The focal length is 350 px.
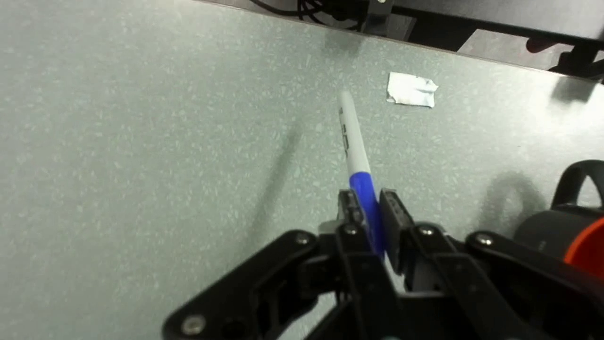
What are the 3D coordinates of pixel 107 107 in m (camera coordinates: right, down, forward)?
(-0.194, -0.063, 0.342)

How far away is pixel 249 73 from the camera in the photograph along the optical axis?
32.2cm

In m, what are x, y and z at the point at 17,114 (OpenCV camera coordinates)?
(-0.293, -0.058, 0.356)

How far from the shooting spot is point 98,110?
0.34 meters

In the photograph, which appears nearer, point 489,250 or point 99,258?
point 489,250

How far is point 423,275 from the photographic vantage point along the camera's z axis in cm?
10.8

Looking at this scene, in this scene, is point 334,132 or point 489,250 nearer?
point 489,250

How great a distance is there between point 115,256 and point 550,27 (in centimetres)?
43.7

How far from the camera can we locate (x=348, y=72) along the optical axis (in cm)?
31.0

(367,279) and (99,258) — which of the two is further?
(99,258)

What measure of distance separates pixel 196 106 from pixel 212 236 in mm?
124

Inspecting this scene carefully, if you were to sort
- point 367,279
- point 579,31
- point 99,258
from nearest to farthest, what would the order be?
point 367,279
point 579,31
point 99,258

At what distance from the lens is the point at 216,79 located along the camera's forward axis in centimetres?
32.7

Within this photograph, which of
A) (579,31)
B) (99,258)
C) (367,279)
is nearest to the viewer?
(367,279)

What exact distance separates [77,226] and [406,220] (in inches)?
13.40

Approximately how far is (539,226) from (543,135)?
3.19 inches

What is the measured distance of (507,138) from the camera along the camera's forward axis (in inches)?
11.46

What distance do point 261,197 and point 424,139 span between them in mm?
154

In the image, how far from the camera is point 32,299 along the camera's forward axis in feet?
1.16

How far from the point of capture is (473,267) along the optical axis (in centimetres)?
9.7

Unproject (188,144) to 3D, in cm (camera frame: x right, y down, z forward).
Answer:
(-11.0, -2.5, 33.1)

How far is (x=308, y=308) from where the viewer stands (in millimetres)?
122

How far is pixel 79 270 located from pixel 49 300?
4.5 cm
